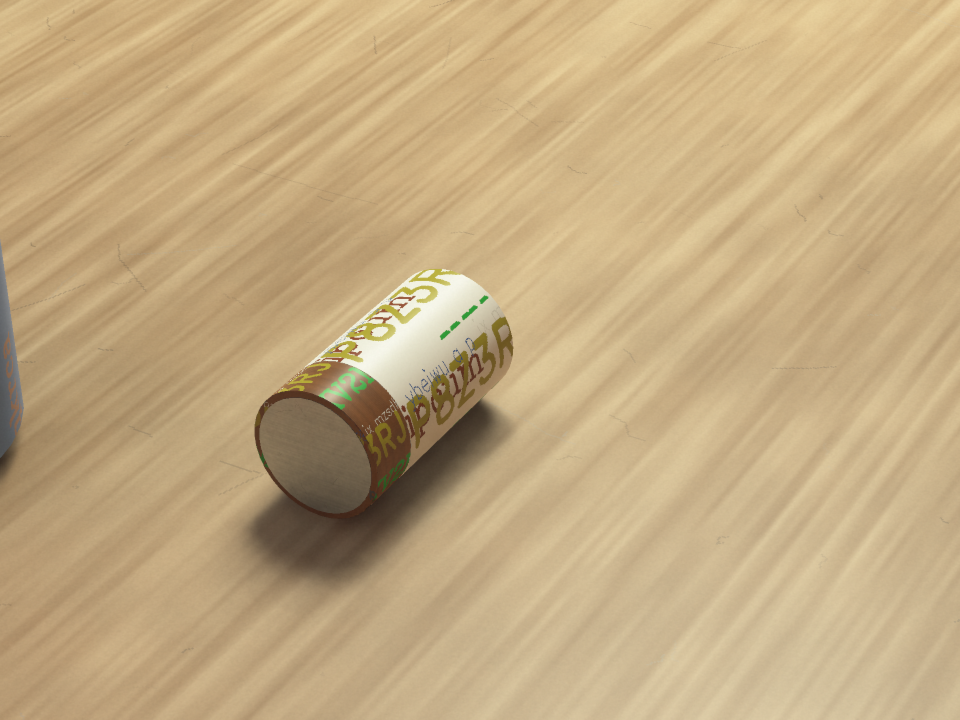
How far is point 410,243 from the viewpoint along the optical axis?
66.3 centimetres

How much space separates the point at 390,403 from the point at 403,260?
11.4 cm

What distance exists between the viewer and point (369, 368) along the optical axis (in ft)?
1.806

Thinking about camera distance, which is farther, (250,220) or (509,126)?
(509,126)

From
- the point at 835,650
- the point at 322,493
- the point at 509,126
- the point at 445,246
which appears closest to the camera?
the point at 835,650

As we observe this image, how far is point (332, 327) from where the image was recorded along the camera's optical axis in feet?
2.057

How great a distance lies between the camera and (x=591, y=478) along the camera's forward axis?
0.569 m

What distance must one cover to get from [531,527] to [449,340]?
0.048 metres

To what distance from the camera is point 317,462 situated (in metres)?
0.550

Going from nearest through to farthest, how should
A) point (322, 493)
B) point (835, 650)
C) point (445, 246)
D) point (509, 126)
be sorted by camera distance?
point (835, 650) < point (322, 493) < point (445, 246) < point (509, 126)

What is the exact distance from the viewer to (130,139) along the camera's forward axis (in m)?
0.717

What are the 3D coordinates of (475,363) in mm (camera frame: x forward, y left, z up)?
(572, 1, -1)

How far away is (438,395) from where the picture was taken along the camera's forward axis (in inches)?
22.05

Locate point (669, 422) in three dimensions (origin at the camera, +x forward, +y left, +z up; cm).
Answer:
(58.8, -4.5, -1.5)

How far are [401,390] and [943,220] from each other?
190 mm

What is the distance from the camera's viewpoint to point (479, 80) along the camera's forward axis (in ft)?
2.447

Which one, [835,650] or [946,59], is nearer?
[835,650]

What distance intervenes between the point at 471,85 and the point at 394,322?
0.193 meters

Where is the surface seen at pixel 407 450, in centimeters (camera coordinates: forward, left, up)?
(55.2, 1.6, -2.0)

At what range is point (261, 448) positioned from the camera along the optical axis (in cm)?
55.7

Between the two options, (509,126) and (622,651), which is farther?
(509,126)

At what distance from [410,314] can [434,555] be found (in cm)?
5.9

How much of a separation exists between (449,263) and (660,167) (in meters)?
0.079
